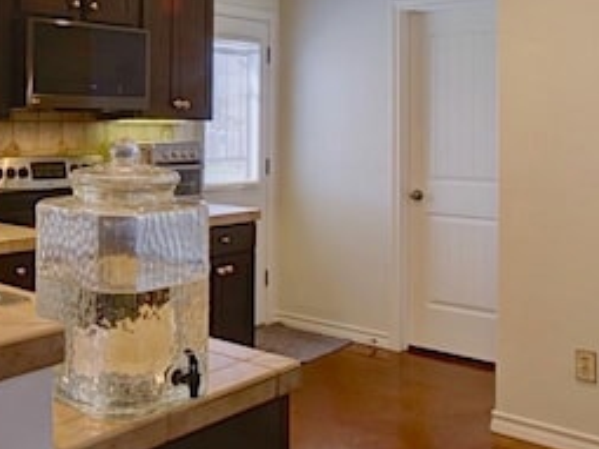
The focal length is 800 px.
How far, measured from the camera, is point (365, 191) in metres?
4.92

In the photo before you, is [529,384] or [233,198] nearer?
[529,384]

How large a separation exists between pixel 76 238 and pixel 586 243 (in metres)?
2.72

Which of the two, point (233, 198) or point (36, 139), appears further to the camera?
point (233, 198)

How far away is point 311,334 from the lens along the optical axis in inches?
202

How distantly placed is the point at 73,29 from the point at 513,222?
2.07m

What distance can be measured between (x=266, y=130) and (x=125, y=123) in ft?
3.73

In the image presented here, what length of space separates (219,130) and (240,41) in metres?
0.56

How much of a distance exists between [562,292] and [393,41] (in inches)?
72.4

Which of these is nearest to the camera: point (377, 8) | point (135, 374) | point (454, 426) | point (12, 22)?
point (135, 374)

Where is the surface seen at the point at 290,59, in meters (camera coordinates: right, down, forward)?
(-0.08, -1.05, 5.16)

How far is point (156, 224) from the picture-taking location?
1217 millimetres

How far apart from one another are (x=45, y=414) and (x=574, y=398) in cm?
300

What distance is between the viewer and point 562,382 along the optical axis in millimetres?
3607

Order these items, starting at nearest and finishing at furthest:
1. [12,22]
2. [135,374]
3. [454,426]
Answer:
[135,374]
[12,22]
[454,426]

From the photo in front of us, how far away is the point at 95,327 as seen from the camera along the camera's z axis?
1195 millimetres

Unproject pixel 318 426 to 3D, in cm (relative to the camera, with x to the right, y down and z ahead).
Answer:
(6, 88, 364)

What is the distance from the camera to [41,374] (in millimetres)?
957

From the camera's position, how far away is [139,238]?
119 centimetres

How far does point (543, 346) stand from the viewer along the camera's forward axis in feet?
12.0

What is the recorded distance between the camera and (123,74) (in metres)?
3.66

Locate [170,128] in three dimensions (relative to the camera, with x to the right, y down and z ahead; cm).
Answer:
(-74, -55, 451)
